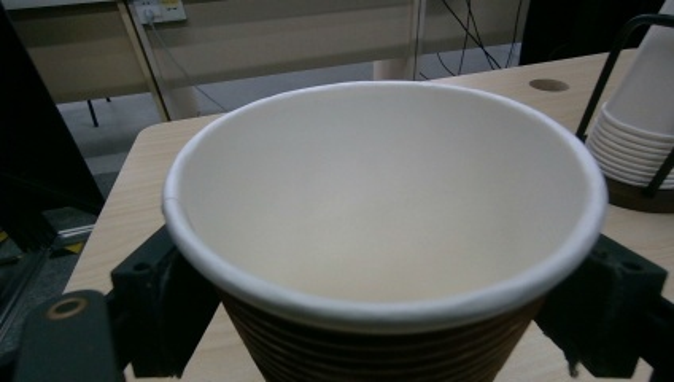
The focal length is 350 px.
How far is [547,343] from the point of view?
0.19 meters

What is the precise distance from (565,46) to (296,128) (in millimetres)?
1544

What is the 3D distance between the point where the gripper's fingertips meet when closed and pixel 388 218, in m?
0.02

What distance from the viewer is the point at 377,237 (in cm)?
12.7

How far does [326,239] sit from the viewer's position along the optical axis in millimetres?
125

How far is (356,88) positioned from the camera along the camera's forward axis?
0.12 m

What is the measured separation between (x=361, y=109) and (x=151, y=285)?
8.2cm

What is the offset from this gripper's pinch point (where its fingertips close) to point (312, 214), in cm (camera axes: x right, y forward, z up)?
(-1.8, 0.8, -0.1)

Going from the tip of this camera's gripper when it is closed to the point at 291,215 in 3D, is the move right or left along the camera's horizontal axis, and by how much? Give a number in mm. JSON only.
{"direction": "left", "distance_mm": 25}

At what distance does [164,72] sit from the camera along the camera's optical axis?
4.666ft

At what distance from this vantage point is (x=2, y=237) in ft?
3.71

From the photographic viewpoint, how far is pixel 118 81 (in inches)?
55.32

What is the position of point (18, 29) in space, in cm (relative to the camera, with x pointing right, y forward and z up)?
(-114.8, 123.7, 58.2)

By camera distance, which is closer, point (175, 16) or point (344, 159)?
point (344, 159)

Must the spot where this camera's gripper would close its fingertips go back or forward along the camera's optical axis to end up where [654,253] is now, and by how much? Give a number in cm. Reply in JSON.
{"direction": "forward", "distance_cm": 11.8}

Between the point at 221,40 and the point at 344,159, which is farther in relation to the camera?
the point at 221,40

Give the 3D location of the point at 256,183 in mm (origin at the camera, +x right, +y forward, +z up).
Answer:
(-23, 99, 2)

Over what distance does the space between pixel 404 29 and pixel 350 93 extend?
5.378 ft

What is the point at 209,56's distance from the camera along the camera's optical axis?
4.699 feet

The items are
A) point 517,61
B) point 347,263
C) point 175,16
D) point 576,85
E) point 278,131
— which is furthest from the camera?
point 517,61

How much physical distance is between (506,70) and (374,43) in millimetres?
1151

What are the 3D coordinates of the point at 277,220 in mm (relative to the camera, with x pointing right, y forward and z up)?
(-19, 109, -9)

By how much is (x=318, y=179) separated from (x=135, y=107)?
7.698 feet

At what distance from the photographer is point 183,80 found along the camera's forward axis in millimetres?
1458

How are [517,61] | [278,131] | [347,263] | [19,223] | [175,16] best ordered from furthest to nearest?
[517,61] → [175,16] → [19,223] → [347,263] → [278,131]

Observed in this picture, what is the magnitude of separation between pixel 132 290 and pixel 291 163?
2.32 inches

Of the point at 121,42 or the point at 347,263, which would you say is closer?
the point at 347,263
